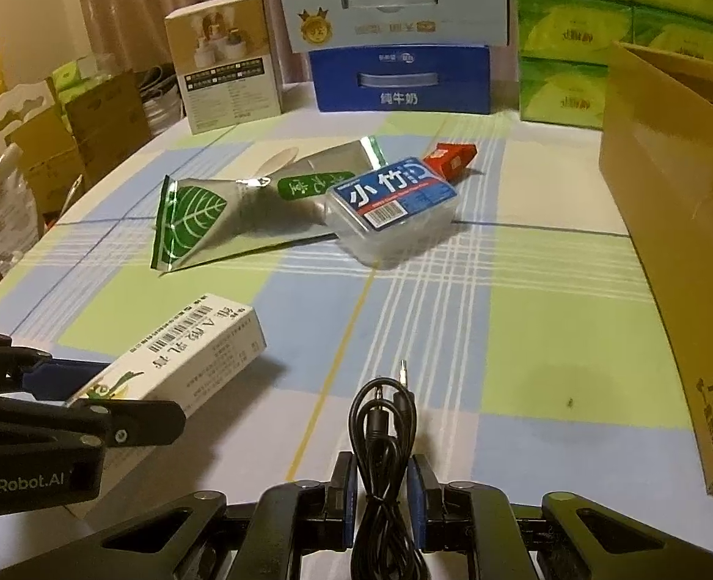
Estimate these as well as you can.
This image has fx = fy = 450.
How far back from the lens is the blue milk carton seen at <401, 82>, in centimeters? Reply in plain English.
The blue milk carton seen at <401, 82> lies at roughly 52.7 centimeters from the camera.

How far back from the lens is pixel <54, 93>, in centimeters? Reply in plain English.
Pixel <54, 93> lies at roughly 121.9 centimeters from the camera.

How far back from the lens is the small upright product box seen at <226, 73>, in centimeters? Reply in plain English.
The small upright product box seen at <226, 73> lies at roughly 55.4 centimeters from the camera.

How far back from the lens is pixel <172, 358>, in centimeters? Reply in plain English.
Pixel <172, 358> lies at roughly 18.9 centimeters from the camera.

